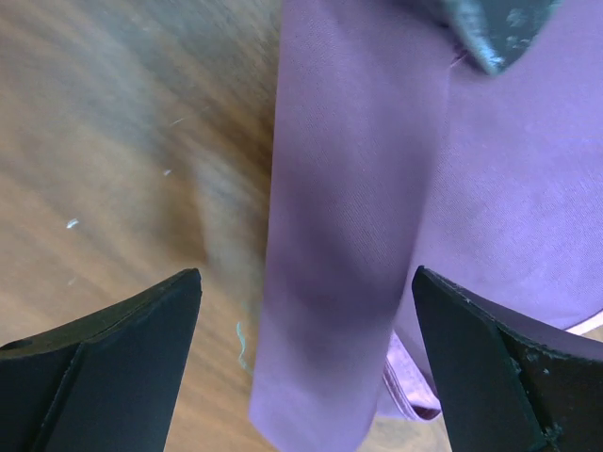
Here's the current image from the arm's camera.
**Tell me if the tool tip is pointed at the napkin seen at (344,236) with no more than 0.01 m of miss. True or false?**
false

